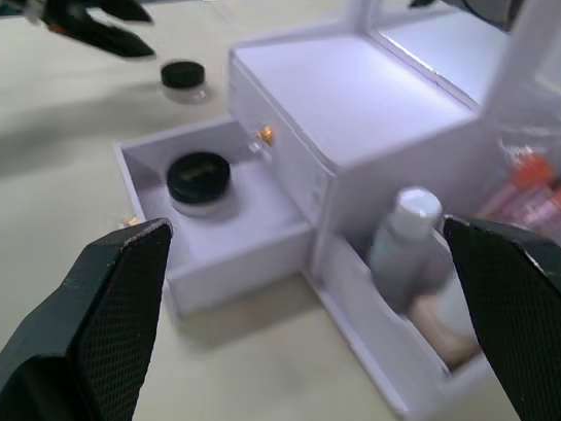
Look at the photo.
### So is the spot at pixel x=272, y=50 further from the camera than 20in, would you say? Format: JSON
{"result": false}

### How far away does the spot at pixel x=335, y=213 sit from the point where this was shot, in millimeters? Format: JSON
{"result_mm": 254}

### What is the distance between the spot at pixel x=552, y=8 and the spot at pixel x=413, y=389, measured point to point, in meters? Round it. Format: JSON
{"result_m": 0.22}

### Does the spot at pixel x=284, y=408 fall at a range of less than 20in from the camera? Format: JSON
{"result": true}

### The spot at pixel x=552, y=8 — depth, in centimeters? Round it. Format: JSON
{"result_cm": 21}

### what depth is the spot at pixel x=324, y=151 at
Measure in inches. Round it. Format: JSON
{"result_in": 9}

